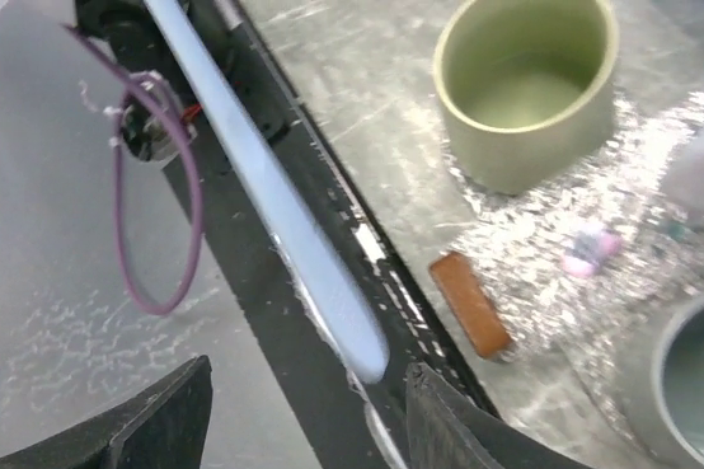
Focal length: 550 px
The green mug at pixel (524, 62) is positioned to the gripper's right.
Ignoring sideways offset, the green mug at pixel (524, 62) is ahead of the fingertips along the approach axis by twenty-eight centimetres.
